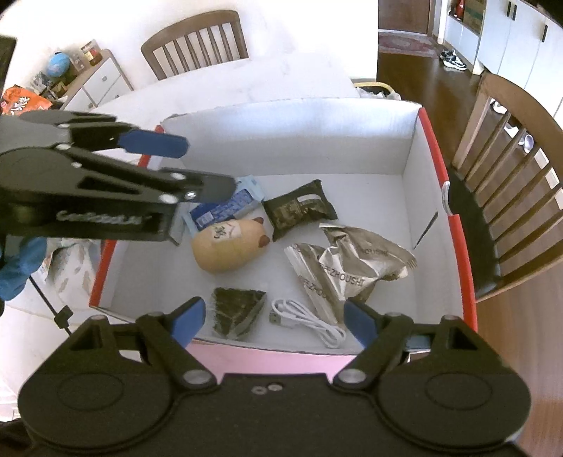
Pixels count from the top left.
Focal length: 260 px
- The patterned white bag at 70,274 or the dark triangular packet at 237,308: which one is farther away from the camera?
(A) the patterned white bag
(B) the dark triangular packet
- (A) the patterned white bag
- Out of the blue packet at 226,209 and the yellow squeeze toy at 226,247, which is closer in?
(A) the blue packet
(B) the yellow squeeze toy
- (B) the yellow squeeze toy
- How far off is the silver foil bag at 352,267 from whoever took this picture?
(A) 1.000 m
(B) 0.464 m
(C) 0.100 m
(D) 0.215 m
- (D) 0.215 m
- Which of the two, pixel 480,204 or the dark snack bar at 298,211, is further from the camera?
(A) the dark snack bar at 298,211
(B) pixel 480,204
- (B) pixel 480,204
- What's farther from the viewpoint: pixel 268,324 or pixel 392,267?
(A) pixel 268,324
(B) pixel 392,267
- (A) pixel 268,324
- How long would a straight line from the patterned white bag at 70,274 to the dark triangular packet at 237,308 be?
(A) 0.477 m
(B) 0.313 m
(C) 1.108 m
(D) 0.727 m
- (B) 0.313 m
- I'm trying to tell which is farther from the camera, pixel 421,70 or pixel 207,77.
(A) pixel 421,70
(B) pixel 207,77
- (A) pixel 421,70
